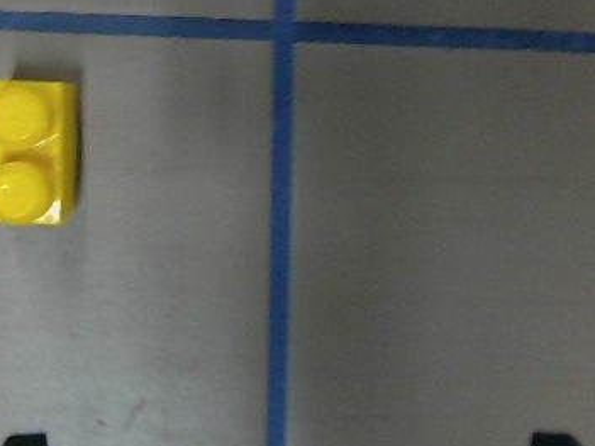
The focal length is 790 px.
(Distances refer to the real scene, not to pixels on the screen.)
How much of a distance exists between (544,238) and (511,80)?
8.0cm

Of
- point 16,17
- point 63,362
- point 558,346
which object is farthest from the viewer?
point 558,346

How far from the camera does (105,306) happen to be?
1.247 feet

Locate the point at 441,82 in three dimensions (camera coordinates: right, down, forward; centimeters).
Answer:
(6.9, -6.8, 38.2)

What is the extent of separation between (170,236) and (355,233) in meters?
0.09

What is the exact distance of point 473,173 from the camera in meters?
0.39

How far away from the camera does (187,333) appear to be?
1.270 feet

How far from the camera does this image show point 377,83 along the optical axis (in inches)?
14.89

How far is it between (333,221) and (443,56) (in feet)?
0.31

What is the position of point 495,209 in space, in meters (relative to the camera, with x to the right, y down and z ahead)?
(0.097, -0.007, 0.395)

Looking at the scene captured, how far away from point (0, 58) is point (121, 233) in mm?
100

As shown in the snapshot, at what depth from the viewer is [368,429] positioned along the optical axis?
0.41 m

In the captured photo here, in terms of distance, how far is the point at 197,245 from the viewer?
0.38 m

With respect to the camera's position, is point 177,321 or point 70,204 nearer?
point 70,204

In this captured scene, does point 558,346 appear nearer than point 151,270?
No

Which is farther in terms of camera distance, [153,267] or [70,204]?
[153,267]

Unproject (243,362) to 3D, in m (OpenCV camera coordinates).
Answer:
(-0.027, 0.068, 0.393)

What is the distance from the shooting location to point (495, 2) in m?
0.38

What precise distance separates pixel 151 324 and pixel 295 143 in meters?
0.11

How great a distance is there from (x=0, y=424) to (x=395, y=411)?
195mm

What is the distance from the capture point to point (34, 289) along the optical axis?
0.38 m

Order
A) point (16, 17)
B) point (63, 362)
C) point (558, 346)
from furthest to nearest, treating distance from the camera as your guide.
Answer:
point (558, 346), point (63, 362), point (16, 17)

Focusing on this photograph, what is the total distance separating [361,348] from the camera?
1.309ft
